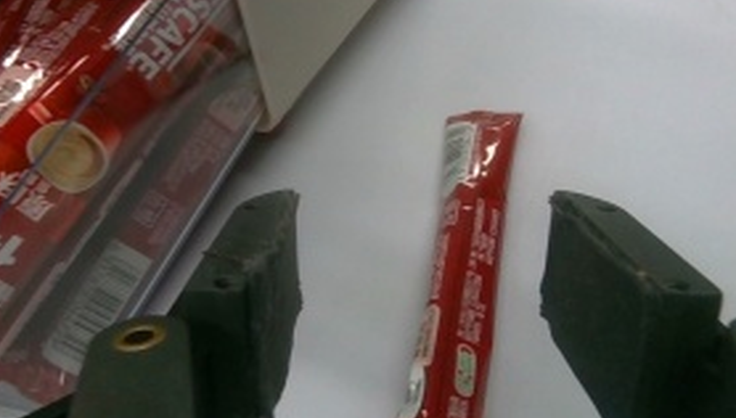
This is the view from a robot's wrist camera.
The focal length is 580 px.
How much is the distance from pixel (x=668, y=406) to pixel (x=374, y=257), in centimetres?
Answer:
10.8 centimetres
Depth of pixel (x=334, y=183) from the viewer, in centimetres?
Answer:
19.3 centimetres
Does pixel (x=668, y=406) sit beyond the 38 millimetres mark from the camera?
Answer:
Yep
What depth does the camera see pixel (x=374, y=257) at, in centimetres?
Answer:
17.5 centimetres
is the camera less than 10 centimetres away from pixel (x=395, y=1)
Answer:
Nope
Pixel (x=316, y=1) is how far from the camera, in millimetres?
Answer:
180 millimetres
